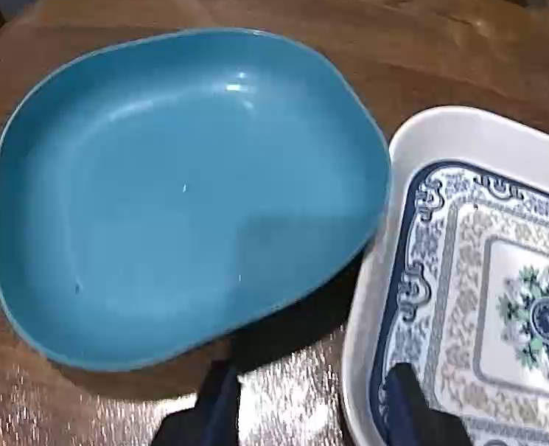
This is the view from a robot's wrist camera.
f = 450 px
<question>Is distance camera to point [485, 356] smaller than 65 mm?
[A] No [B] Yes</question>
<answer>[A]</answer>
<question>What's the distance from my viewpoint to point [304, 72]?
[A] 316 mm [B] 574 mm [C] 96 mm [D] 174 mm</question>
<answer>[D]</answer>
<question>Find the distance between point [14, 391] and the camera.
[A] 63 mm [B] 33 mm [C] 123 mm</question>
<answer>[C]</answer>
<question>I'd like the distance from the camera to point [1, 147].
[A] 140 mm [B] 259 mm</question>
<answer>[A]</answer>
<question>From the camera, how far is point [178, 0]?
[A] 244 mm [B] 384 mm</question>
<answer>[A]</answer>
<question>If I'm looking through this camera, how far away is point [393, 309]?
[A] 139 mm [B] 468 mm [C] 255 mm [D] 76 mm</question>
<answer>[A]</answer>
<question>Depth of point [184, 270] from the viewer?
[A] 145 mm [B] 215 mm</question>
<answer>[A]</answer>
